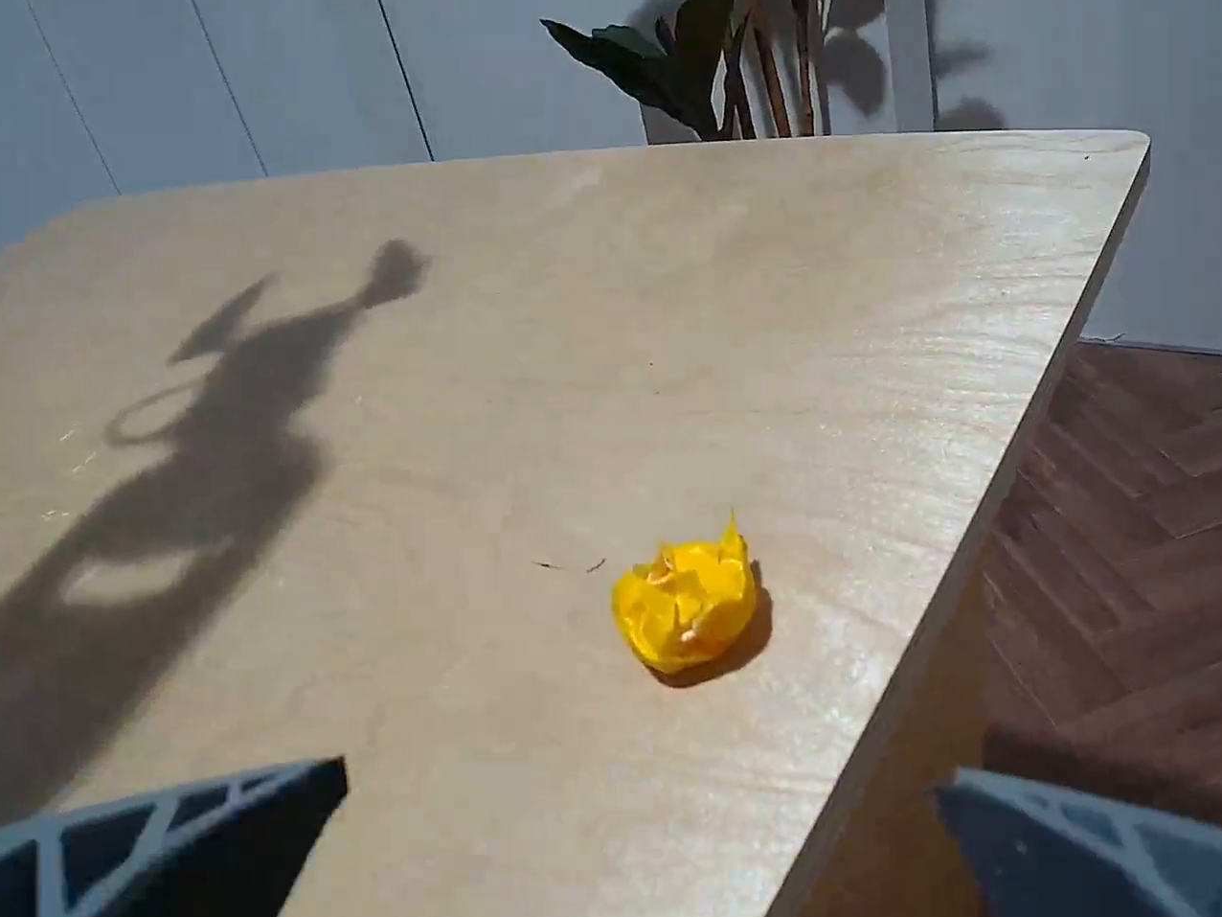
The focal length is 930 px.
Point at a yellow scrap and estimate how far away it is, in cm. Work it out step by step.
Pixel: (685, 603)
Edge pixels: (620, 630), (758, 573)
Size in the image = sqrt((758 - 620)^2 + (630 - 573)^2) = 149 px
Actual size: about 3.9 cm
Depth = focal length * actual size / size in the image = 930 * 3.9 / 149 = 24.3 cm
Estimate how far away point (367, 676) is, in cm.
27.4
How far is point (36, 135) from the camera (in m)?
1.894
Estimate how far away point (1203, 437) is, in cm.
140.6
